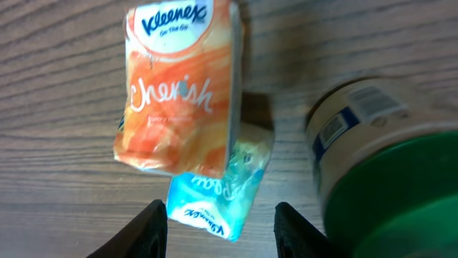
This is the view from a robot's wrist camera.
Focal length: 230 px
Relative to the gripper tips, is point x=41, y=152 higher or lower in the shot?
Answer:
higher
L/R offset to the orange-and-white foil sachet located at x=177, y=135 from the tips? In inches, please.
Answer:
0.8 inches left
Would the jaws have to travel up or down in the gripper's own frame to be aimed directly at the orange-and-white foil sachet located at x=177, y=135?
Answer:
up
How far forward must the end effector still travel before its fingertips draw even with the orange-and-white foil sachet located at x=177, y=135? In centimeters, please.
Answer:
1.1 centimeters
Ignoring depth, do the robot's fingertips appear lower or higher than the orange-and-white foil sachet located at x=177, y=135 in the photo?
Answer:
lower
